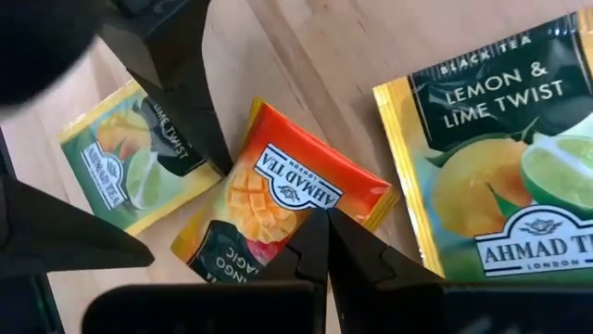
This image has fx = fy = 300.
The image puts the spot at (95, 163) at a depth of 16.7 cm.
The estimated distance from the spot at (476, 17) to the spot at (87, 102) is 19.8 cm.
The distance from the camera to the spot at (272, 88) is 12.1 cm.
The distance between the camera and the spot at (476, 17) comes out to 9.0 cm.
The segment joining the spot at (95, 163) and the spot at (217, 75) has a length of 9.4 cm.
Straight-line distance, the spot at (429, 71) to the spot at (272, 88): 5.8 cm.
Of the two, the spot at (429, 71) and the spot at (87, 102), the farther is the spot at (87, 102).
